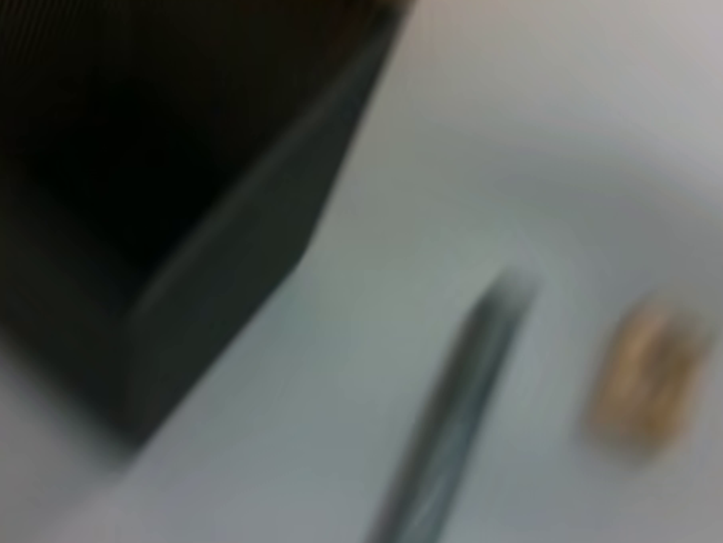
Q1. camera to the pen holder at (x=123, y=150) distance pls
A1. 26.0 centimetres.

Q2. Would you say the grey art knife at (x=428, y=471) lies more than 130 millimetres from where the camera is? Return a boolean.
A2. True

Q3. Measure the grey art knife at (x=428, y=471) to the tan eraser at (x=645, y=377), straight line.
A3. 6.7 centimetres.

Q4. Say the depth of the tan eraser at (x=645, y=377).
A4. 26.6 centimetres.

